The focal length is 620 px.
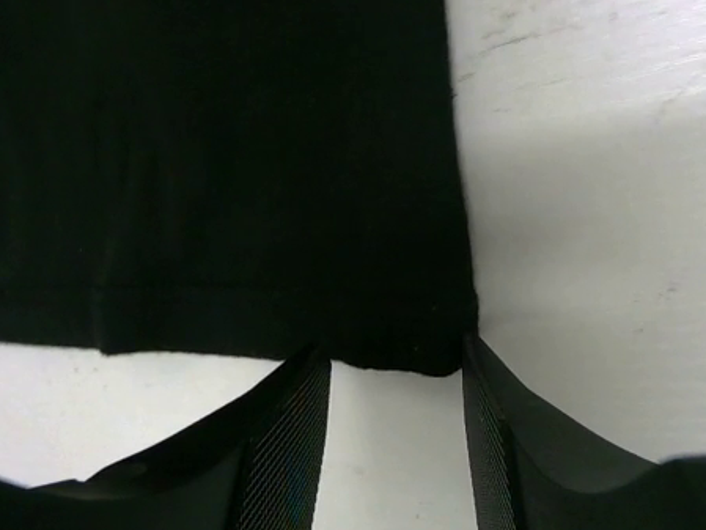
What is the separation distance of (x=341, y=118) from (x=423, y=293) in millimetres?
47

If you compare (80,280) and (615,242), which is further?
(80,280)

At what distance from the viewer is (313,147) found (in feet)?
0.512

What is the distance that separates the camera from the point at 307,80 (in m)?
0.151

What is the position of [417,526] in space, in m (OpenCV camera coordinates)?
(0.019, 0.077, 0.180)

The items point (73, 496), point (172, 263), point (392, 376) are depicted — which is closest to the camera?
point (73, 496)

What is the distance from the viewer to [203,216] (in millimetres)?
180

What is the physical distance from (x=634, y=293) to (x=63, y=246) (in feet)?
0.576

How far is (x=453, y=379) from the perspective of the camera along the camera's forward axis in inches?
6.25

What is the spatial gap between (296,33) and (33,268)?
0.436 feet

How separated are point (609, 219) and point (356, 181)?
6.1cm

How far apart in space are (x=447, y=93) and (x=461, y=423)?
85 mm

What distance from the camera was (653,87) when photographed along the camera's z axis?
0.117 m

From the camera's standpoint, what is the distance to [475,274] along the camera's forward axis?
0.147m

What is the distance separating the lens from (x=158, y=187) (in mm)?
184

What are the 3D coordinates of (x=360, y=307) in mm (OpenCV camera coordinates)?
(2, 11, 165)

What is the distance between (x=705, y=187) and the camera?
118 millimetres

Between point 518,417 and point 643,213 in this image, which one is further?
point 643,213

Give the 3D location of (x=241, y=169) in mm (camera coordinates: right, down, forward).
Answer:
(-29, -25, 168)

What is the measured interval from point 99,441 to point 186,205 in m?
0.109

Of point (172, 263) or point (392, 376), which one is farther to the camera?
point (172, 263)

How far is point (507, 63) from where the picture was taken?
129mm

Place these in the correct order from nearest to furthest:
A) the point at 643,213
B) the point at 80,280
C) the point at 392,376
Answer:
the point at 643,213 → the point at 392,376 → the point at 80,280
